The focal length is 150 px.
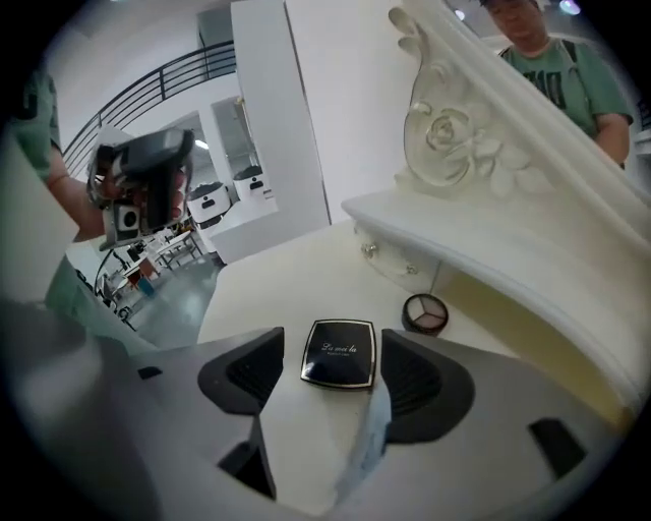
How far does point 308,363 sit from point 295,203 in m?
0.699

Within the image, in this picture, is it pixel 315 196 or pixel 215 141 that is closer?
pixel 315 196

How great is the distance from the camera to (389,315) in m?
0.167

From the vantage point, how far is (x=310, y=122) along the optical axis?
557mm

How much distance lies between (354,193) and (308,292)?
0.398 m

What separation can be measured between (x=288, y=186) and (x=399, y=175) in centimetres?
54.2

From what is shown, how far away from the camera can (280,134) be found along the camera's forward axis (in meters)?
0.542

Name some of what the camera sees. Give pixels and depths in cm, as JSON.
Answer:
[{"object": "black square compact", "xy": [341, 356], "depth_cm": 12.5}, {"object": "small round eyeshadow pot", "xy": [426, 313], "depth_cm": 14.2}]

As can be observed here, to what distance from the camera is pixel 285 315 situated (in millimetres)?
197

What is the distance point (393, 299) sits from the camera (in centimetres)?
18.4

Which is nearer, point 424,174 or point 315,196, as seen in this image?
point 424,174

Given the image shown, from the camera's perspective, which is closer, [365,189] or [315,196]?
[365,189]

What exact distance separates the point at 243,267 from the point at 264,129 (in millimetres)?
592

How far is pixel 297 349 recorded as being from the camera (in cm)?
15.5

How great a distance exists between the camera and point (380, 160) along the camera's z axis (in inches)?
12.66

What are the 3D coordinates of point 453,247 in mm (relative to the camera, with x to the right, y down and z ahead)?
(103, -7, 105)

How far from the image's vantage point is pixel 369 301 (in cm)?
19.0

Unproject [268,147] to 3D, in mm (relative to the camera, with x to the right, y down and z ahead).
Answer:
(-252, -468, 549)
